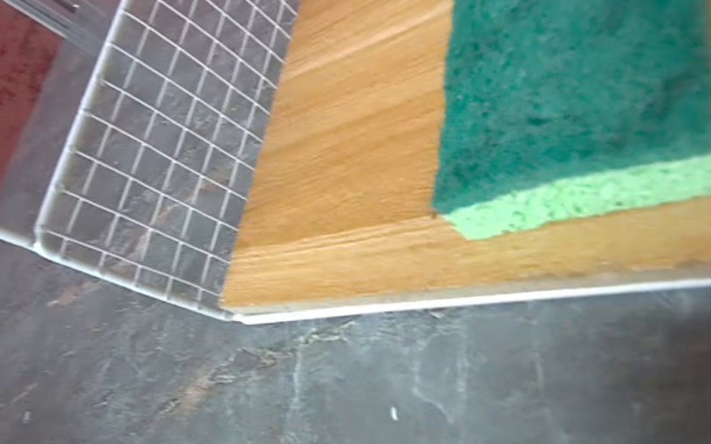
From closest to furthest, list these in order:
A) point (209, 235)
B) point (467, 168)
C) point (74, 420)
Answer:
point (467, 168) → point (209, 235) → point (74, 420)

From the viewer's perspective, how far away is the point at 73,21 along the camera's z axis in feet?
2.167

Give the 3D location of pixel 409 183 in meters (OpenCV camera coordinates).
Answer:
(0.018, -0.011, 0.185)

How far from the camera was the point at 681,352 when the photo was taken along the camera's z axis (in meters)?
0.125

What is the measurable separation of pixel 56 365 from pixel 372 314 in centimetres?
24.3

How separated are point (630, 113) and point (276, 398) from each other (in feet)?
0.501

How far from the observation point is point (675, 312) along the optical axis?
0.422ft

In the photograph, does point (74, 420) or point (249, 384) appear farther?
point (74, 420)

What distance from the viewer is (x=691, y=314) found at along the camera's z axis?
0.414 ft

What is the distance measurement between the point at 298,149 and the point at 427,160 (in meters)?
0.069

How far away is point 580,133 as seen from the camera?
4.86 inches

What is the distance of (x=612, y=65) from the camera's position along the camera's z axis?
123 millimetres

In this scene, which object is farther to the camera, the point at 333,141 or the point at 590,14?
the point at 333,141

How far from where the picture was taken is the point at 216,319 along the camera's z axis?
0.855ft

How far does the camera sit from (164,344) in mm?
284

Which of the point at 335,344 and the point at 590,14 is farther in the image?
the point at 335,344

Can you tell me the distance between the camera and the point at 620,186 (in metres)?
0.122

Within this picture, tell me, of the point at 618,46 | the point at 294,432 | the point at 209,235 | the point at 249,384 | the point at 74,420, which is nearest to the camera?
the point at 618,46

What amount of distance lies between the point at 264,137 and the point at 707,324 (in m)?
0.185

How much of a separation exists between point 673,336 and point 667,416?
0.055 feet

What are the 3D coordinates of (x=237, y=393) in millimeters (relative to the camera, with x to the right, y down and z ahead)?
(-43, 61, 233)

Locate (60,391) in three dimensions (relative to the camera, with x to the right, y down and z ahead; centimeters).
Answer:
(-15.8, 8.6, 34.3)

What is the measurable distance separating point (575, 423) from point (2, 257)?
49.3 cm
